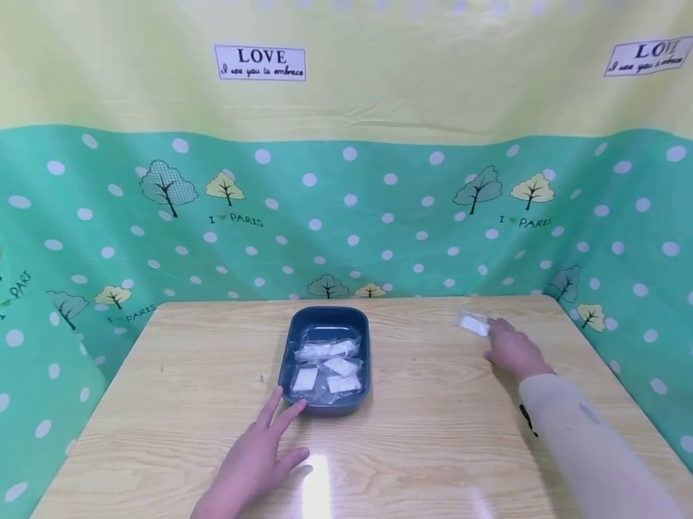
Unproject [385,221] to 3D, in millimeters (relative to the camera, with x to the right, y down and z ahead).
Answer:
(84, -92, 727)

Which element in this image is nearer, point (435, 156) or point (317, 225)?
point (435, 156)

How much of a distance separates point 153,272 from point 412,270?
61.0 centimetres

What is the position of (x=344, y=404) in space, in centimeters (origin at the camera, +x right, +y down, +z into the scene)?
(-0.4, 29.2, 61.3)

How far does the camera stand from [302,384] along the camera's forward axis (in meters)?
0.627

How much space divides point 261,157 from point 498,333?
0.579 meters

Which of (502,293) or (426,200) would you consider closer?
(426,200)

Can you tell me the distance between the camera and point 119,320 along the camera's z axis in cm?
79.3

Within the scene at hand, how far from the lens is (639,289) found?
2.161 ft

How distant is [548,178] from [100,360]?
108.7cm

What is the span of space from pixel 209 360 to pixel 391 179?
55.4cm

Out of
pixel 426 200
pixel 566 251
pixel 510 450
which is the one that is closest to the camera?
pixel 510 450

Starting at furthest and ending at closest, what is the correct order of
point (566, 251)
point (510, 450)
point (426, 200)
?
point (566, 251), point (426, 200), point (510, 450)

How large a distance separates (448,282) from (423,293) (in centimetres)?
6.8

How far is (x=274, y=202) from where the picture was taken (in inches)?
25.47

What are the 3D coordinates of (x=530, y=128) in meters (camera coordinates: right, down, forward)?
(0.321, -0.254, 0.599)

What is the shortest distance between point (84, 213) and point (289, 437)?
602mm

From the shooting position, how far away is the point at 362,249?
745 mm

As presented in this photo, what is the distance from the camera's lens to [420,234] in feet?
2.486

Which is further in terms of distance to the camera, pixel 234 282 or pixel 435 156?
pixel 234 282

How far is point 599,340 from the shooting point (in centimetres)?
72.7

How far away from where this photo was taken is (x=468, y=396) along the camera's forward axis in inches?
24.89

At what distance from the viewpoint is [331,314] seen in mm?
727
